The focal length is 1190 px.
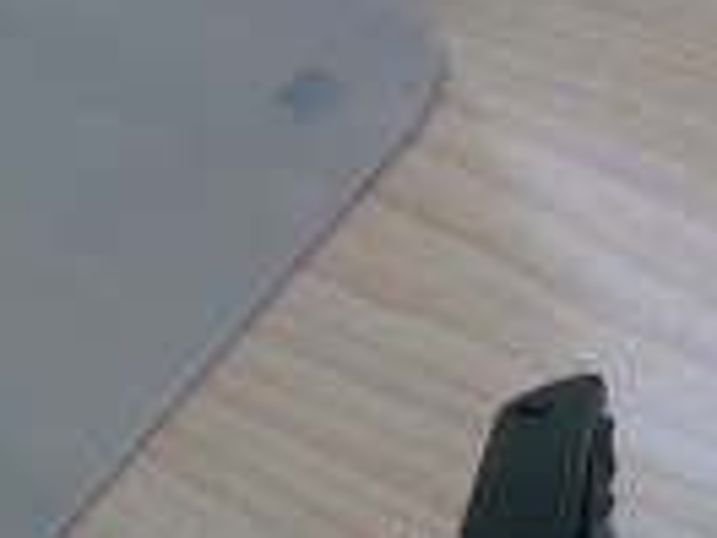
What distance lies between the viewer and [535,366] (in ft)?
0.64

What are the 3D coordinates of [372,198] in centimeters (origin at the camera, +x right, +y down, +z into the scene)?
(0.4, -1.3, 23.1)

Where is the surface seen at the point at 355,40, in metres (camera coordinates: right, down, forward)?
(0.001, -0.040, 0.219)

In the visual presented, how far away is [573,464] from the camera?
8.6 centimetres

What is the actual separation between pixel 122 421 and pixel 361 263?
49 millimetres

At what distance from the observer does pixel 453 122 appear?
0.775 feet

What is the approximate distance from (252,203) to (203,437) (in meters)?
0.04

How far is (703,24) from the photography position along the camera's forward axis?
22.9 cm

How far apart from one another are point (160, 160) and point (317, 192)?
0.04 metres

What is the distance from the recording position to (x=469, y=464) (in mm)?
189

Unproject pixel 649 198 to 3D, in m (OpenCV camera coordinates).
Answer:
(0.052, -0.013, 0.208)

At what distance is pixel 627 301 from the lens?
7.74 inches

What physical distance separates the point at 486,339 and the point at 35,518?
0.254 feet

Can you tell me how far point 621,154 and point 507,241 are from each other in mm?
27

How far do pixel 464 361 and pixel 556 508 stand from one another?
122mm

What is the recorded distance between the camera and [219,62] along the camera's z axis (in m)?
0.20

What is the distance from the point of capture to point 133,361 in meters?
0.21

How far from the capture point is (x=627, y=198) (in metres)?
0.21
